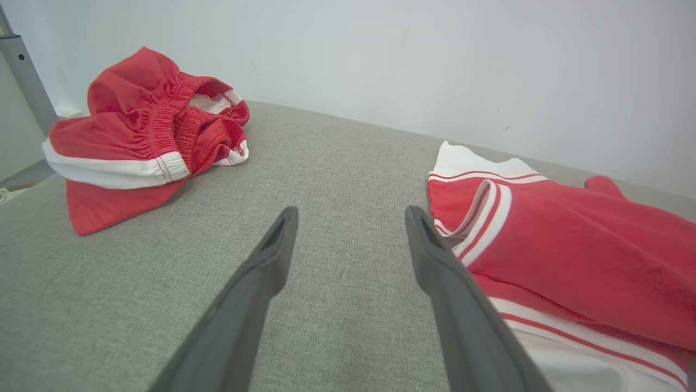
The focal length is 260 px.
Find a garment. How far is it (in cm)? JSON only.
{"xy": [160, 131], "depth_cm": 21.6}
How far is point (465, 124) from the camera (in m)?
0.58
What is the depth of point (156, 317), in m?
0.16
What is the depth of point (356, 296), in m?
0.18
